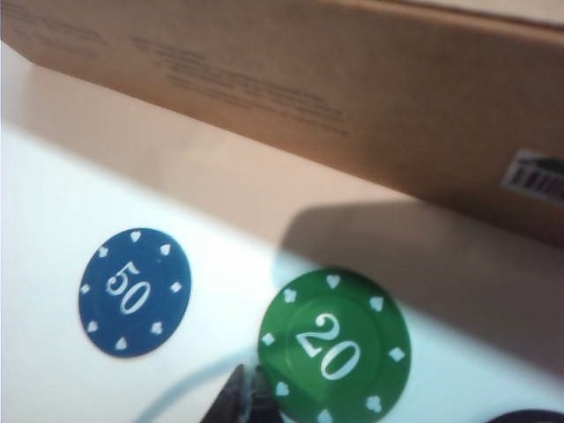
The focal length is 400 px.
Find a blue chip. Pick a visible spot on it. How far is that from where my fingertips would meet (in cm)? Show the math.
Where the fingertips would meet: at (249, 366), depth ~ 9.6 cm
Blue chip: at (134, 293), depth ~ 12.2 cm
Ahead = object depth - fingertip depth = 12.2 - 9.6 = 2.6 cm
Right of the fingertips ~ -3.7 cm
Down from the fingertips ~ -1.2 cm
Total distance = sqrt(ahead**2 + right**2 + down**2) = sqrt(2.6**2 + (-3.7)**2 + (-1.2)**2) = 4.7 cm
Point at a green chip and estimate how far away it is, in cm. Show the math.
Pixel: (336, 350)
Edges: (258, 345), (409, 345)
Apparent size = 409 - 258 = 151 px
Actual size ~ 3.8 cm
Depth = focal length * actual size / apparent size = 400 * 3.8 / 151 = 10.1 cm
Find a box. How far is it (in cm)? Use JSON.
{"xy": [434, 101], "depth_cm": 6.0}
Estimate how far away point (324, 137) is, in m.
0.094
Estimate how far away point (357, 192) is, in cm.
11.0
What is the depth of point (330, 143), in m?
0.096
